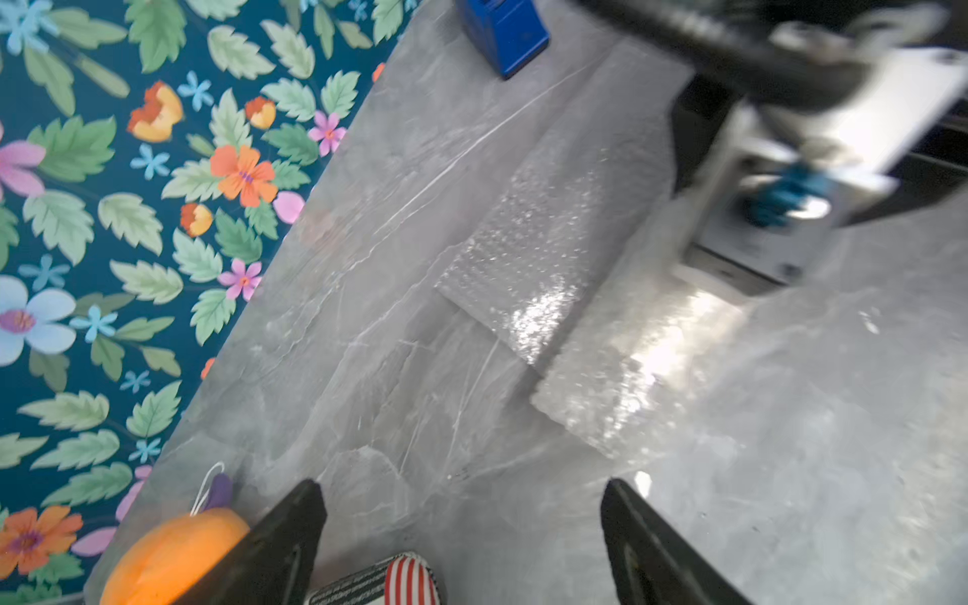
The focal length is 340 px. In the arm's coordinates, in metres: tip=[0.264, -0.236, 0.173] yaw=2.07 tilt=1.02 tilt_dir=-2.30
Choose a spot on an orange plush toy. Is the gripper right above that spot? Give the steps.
Orange plush toy: at (169, 559)
Spot straight below the gripper: (586, 487)
Offset right in the picture ≈ -0.303 m
Offset up in the picture ≈ -0.048 m
Picture right, in the arm's axes = (cos(yaw), sin(yaw)) = (cos(2.07), sin(2.07)) = (-0.479, 0.878)
Picture up, in the arm's axes = (-sin(yaw), cos(yaw)) = (-0.878, -0.479)
Move = offset right × picture right + offset up × picture up = -0.303 × (-0.479, 0.878) + (-0.048) × (-0.878, -0.479) = (0.187, -0.243) m
Goal = tip + move = (0.264, -0.236) + (0.187, -0.243) = (0.451, -0.479) m
Distance to move = √(0.187² + (-0.243)²) = 0.307 m
Lined up (within 0.02 m)? 0.307 ≥ 0.02, so no
